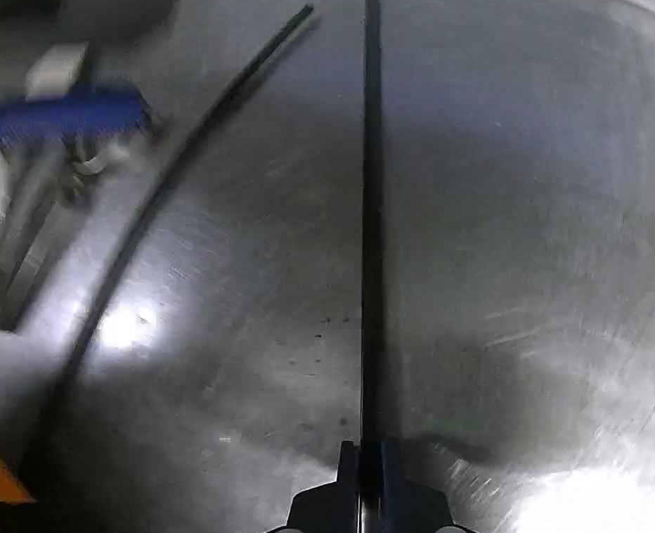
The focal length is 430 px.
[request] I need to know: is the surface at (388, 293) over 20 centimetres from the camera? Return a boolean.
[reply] false
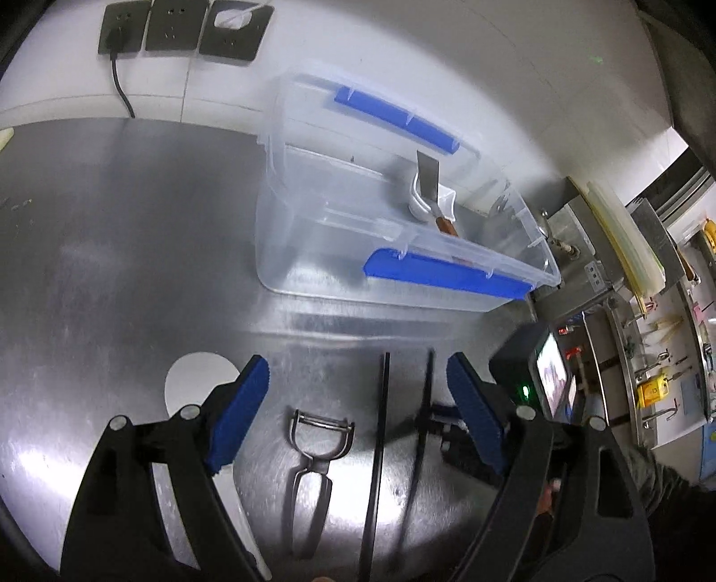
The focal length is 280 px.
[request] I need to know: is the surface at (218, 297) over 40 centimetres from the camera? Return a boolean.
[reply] false
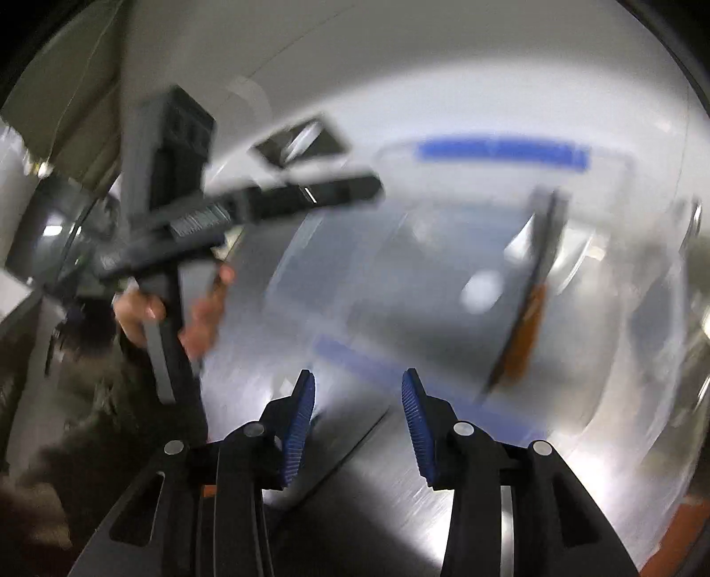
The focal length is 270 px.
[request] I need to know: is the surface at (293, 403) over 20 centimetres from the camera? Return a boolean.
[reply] false
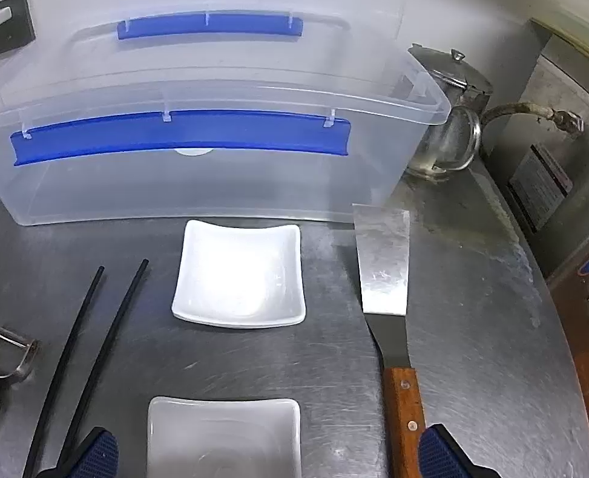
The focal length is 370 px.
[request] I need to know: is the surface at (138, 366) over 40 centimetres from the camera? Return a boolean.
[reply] false
